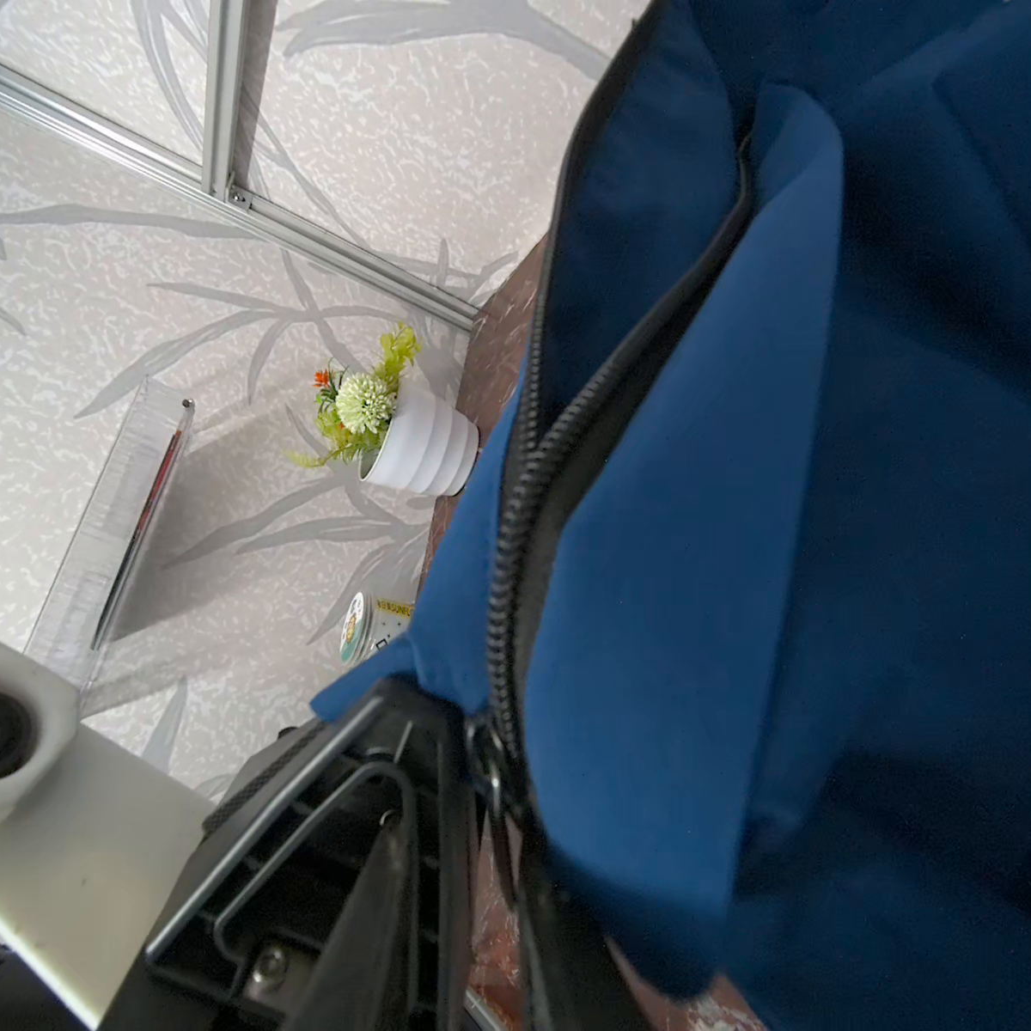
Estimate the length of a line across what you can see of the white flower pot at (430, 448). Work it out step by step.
Physical span ≈ 10.5 cm
Opposite edges: (410, 490), (446, 403)
Span in pixels = √((446 − 410)² + (490 − 403)²) = 94 px
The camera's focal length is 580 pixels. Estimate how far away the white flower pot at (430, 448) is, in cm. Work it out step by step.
Depth = focal length × physical span ÷ span in pixels = 580 × 10.5 ÷ 94 = 64.8 cm
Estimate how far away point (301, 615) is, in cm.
76.1
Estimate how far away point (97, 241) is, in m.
0.733
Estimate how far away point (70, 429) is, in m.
0.688
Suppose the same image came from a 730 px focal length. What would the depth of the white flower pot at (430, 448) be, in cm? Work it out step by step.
Depth = focal length × physical span ÷ span in pixels = 730 × 10.5 ÷ 94 = 81.5 cm
